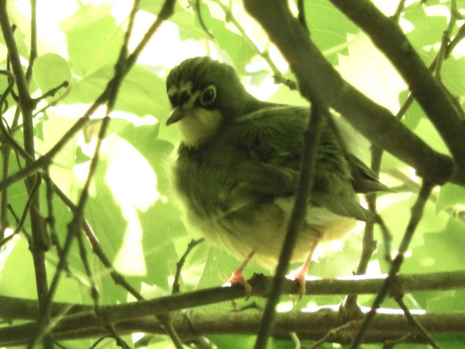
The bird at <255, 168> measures 2.4 in across.
